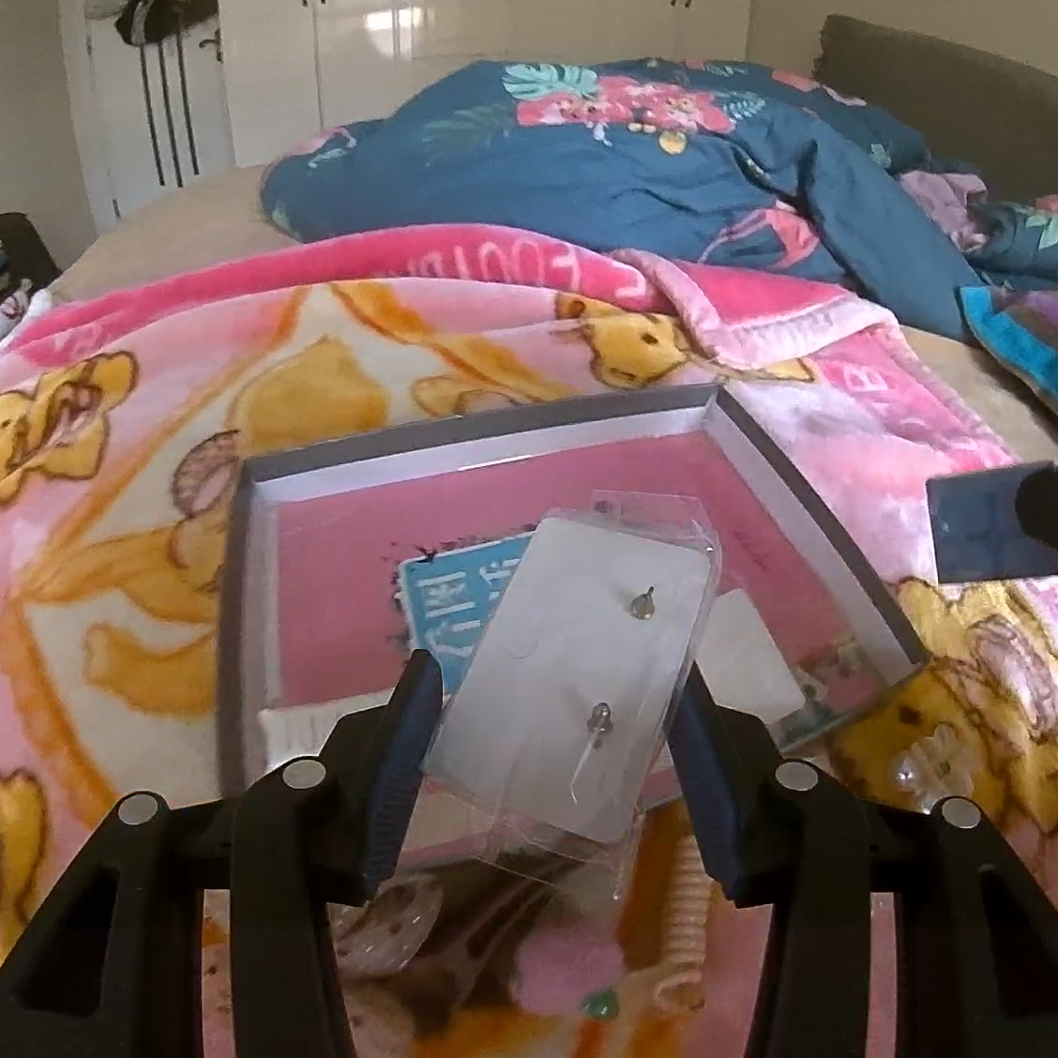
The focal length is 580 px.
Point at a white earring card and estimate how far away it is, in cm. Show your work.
Position in the image: (581, 680)
Edge pixels: (484, 632), (671, 703)
Apparent size = sqrt((671 - 484)^2 + (703 - 632)^2) = 200 px
True size: about 3.8 cm
Depth = focal length * true size / apparent size = 580 * 3.8 / 200 = 11.0 cm
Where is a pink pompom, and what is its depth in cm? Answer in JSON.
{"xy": [572, 959], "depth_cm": 14.5}
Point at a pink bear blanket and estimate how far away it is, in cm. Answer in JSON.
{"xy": [78, 510], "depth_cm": 30.0}
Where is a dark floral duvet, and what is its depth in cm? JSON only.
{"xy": [641, 154], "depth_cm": 46.5}
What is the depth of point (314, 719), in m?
0.19
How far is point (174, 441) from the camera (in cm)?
35.4
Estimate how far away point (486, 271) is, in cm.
46.8
